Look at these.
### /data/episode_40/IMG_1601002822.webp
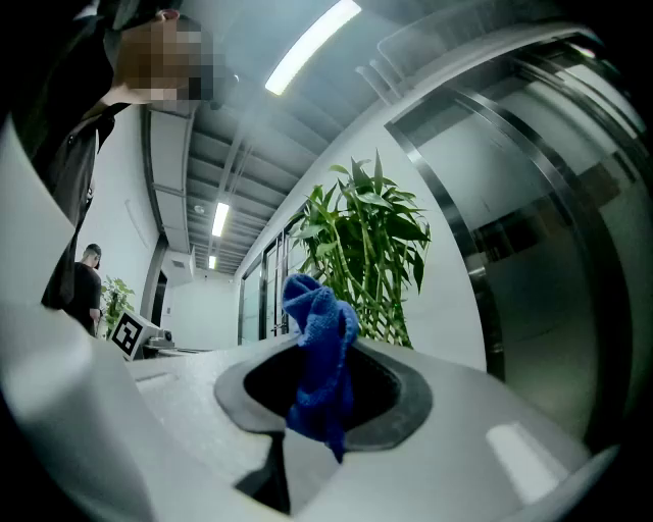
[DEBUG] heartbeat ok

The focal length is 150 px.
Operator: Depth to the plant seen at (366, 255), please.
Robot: 1.7 feet from the camera.
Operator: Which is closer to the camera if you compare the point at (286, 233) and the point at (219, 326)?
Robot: Pretty sure it's the point at (286, 233).
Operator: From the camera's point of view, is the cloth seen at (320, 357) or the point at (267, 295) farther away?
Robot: Looks like the point at (267, 295).
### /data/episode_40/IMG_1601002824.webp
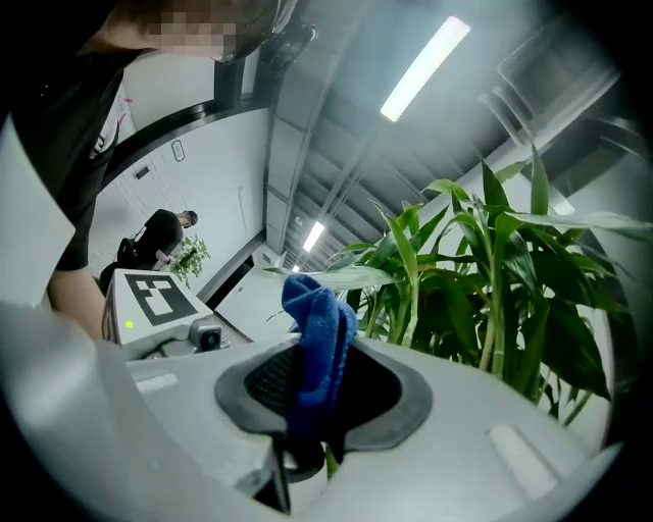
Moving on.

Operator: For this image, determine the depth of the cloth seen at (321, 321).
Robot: The depth is 0.3 feet.
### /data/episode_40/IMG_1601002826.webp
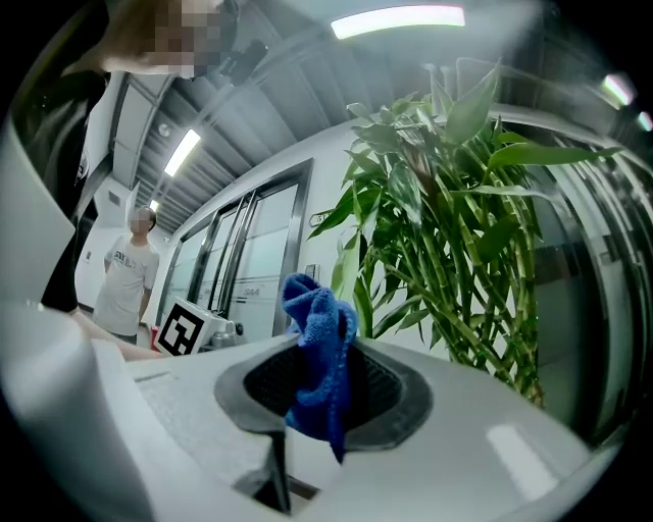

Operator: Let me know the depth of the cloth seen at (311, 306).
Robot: About 0.3 feet from the camera.
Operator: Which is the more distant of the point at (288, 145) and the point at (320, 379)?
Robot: The point at (288, 145), it's more distant.
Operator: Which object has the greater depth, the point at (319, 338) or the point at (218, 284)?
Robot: I think the point at (218, 284).
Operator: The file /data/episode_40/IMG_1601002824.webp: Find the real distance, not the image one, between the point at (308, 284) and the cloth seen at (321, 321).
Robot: They're about 0.1 feet apart.
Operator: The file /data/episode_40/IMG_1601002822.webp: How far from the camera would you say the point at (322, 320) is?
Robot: I'd estimate 0.3 feet.
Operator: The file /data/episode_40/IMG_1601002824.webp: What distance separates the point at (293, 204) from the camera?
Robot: 10.5 feet from the camera.
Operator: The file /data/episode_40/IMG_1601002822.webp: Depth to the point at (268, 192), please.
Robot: Its depth is about 8.6 feet.
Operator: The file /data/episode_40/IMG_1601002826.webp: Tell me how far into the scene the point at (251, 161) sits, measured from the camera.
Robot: 6.9 feet, roughly.
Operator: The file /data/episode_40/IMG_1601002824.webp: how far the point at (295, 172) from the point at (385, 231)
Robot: Close to 5.8 feet.
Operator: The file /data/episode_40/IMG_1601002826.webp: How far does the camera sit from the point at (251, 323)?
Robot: Close to 3.3 feet.
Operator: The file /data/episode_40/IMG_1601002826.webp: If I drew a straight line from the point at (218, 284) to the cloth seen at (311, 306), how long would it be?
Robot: Roughly 5.4 feet in a straight line.
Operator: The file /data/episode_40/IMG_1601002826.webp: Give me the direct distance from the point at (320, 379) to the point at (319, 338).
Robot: Roughly 0.1 feet in a straight line.
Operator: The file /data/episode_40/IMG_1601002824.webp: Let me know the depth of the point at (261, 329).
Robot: 15.7 feet from the camera.
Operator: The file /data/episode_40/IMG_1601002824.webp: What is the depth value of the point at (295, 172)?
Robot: Roughly 7.0 feet.
